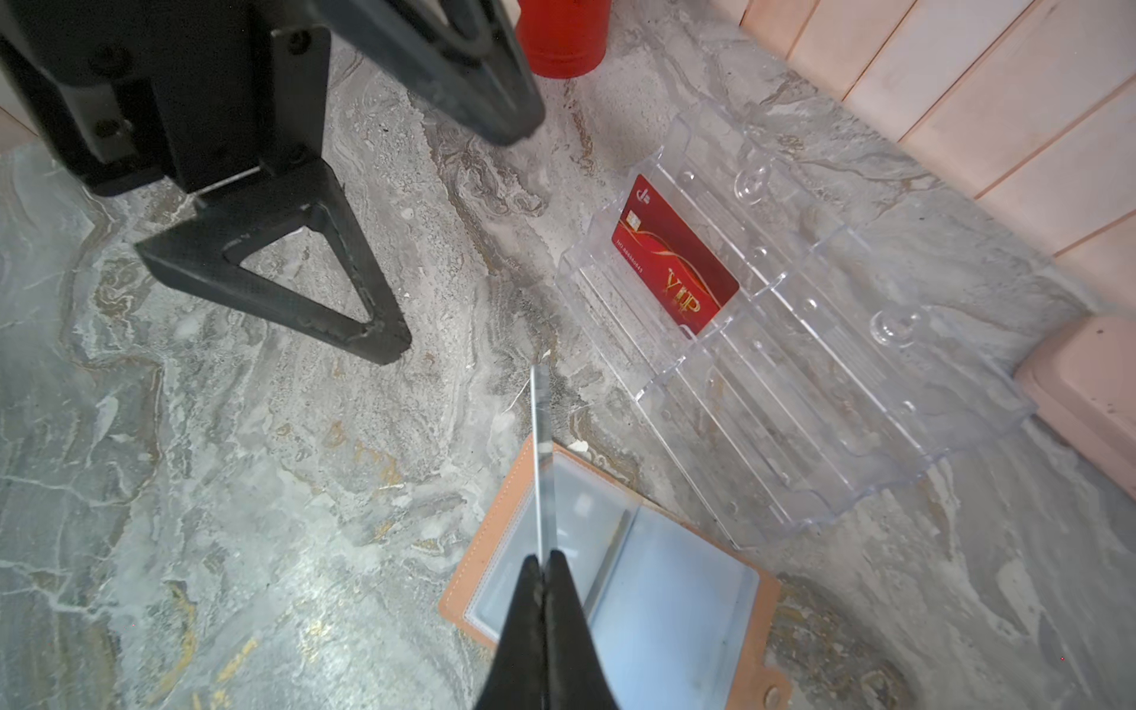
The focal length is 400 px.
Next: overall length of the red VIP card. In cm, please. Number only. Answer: 8.5
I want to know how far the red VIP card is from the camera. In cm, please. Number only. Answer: 23.6
